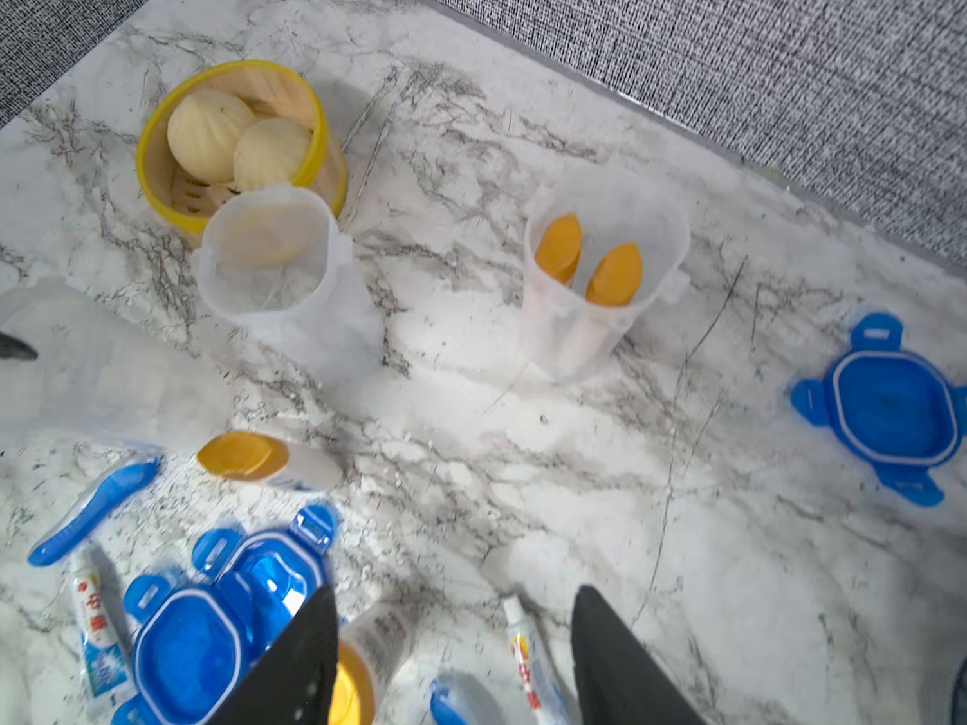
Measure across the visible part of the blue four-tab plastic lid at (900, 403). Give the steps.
Physical span ≈ 8.7 cm
Opposite edges: (858, 455), (932, 365)
Span in pixels = √((932 - 858)² + (455 - 365)²) = 117 px
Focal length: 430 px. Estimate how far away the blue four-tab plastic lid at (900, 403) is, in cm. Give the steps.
Depth = focal length · physical span / span in pixels = 430 · 8.7 / 117 = 32.0 cm
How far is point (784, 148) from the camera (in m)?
0.381
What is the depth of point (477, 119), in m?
0.430
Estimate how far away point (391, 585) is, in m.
0.311
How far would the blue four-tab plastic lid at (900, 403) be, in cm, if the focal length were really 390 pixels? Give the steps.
Depth = focal length · physical span / span in pixels = 390 · 8.7 / 117 = 29.0 cm
